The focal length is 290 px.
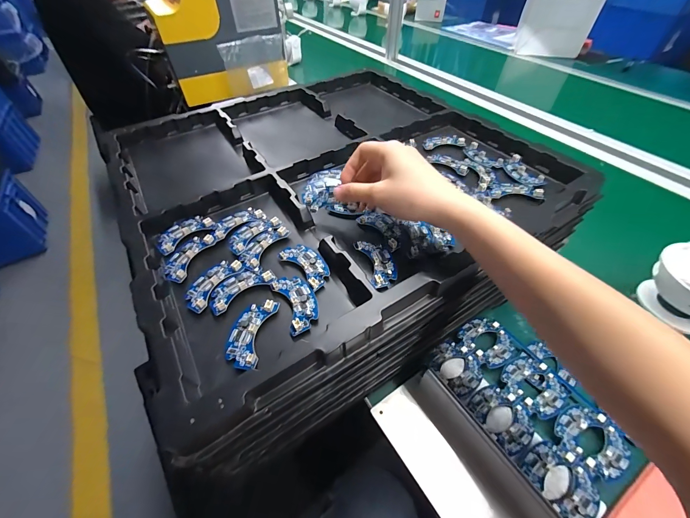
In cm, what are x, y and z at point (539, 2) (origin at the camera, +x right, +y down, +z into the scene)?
(76.0, -100.2, 114.1)

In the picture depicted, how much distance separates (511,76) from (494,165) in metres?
1.338

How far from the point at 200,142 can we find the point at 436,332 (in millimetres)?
476

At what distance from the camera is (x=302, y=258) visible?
1.017ft

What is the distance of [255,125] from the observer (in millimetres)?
533

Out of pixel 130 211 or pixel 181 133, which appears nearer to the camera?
pixel 130 211

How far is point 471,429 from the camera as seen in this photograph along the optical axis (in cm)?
29.9

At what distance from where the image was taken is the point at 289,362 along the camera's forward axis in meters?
0.223

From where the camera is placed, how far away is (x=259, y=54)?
0.844m

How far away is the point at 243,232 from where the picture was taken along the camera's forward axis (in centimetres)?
34.0

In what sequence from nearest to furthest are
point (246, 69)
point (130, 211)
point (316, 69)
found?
point (130, 211)
point (246, 69)
point (316, 69)

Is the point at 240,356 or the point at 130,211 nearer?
the point at 240,356

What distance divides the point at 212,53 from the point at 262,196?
0.716 meters

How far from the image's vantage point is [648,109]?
3.694 ft

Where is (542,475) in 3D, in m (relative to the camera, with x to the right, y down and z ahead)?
(0.200, 0.219, 0.297)

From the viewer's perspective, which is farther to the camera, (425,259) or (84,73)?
(84,73)

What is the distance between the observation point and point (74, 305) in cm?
138.6

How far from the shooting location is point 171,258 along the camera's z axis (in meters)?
0.317

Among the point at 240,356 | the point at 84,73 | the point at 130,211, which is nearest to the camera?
the point at 240,356

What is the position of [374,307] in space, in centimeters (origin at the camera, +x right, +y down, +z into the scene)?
(2.5, 4.2, 25.0)

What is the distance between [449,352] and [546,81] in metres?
1.529

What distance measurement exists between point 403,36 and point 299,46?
0.958 meters

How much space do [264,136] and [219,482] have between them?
67.9 centimetres
